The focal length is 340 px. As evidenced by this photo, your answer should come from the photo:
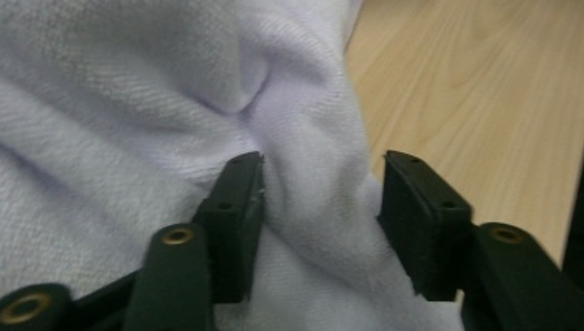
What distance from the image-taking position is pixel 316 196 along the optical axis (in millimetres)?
92

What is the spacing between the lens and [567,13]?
0.741 feet

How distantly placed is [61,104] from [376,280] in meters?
0.092

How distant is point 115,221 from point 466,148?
0.481 ft

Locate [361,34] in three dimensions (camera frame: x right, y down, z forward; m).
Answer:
(0.036, -0.067, 0.172)

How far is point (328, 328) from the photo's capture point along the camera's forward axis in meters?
0.086

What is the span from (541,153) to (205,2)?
0.559ft

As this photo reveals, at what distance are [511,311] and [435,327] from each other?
0.044 metres

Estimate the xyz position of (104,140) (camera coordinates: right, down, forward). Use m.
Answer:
(-0.050, -0.007, 0.089)

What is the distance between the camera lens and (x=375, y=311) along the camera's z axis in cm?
8.9

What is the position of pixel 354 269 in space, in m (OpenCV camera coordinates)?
(0.016, 0.027, 0.089)

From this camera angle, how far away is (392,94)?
0.525ft

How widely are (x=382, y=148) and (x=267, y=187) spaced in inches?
2.68

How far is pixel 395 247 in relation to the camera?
3.52 inches

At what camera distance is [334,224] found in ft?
0.303

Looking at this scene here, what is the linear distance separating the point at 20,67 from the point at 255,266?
0.074 metres

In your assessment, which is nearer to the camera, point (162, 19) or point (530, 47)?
point (162, 19)

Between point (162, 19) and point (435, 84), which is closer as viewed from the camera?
point (162, 19)

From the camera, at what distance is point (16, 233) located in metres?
0.080

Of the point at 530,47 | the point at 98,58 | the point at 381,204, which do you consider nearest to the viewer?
the point at 98,58

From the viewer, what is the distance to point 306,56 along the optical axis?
0.326 feet

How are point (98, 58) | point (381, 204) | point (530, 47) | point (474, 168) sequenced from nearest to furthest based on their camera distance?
point (98, 58), point (381, 204), point (474, 168), point (530, 47)

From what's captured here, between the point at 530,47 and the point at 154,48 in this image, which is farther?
the point at 530,47
